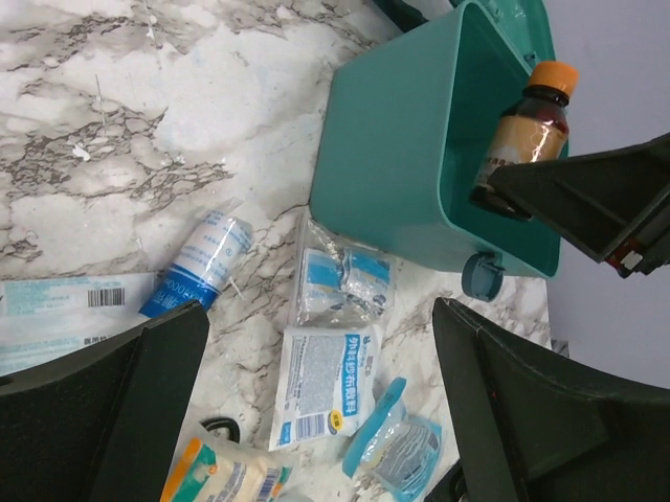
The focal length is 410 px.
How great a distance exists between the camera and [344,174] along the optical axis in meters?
0.303

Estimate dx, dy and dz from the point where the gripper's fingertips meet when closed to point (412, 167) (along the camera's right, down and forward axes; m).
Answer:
(0.053, -0.073, 0.103)

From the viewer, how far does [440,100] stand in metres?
0.248

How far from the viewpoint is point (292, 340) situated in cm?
29.6

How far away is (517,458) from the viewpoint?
0.271 feet

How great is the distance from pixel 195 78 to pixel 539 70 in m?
0.221

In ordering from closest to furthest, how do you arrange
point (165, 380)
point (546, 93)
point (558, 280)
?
point (165, 380) → point (546, 93) → point (558, 280)

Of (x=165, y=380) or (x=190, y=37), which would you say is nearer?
(x=165, y=380)

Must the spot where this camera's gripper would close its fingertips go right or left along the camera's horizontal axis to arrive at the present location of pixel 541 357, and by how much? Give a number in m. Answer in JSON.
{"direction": "right", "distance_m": 0.052}

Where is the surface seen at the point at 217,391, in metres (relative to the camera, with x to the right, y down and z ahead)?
(-0.083, 0.092, 0.278)

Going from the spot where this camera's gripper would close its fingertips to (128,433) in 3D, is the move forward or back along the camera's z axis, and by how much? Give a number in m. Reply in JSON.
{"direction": "back", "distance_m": 0.057}

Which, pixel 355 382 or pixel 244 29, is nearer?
pixel 244 29

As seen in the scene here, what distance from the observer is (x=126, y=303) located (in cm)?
23.4

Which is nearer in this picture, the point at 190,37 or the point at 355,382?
the point at 190,37

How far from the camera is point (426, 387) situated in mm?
451

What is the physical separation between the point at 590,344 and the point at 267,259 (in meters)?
0.661

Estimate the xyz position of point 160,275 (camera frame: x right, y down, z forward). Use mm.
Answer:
(-109, 12, 249)

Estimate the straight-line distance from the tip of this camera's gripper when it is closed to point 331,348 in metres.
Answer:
0.180

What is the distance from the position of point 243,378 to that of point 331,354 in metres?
0.070

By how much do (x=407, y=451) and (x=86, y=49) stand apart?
39.8 centimetres

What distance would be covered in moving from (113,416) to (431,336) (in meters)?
0.405

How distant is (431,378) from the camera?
0.459 m

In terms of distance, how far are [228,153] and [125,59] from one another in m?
0.080

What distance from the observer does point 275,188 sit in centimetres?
31.0

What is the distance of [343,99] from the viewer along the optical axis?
12.83 inches

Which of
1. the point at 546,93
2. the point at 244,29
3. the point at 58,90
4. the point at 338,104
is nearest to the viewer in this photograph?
the point at 58,90

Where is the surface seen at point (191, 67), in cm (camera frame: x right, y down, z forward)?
(-9.6, -12.2, 26.3)
